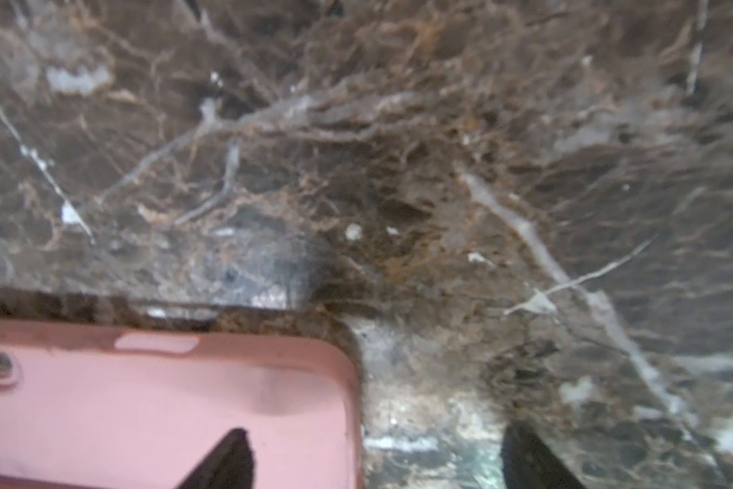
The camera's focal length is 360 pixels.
The forward distance from the fingertips along the gripper's pointing direction to the pink case at (131, 411) is 0.017 metres.
Centering the tool tip on the pink case at (131, 411) calls for a sideways translation of 0.077 metres left.
